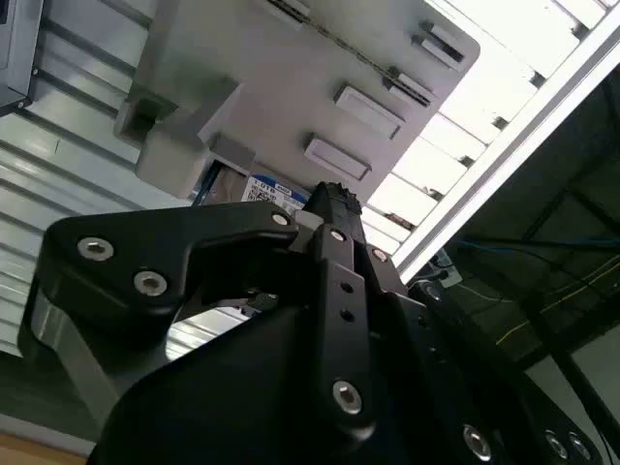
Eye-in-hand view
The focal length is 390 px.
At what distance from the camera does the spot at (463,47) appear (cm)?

The spot at (463,47) has a depth from the camera of 26.1 cm.

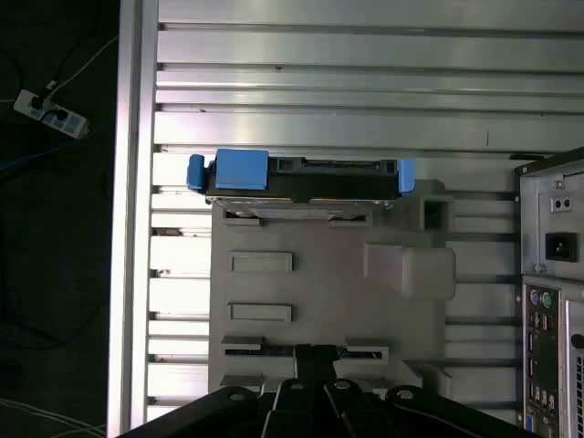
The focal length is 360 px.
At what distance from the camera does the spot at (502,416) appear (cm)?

The spot at (502,416) has a depth from the camera of 33.5 cm.

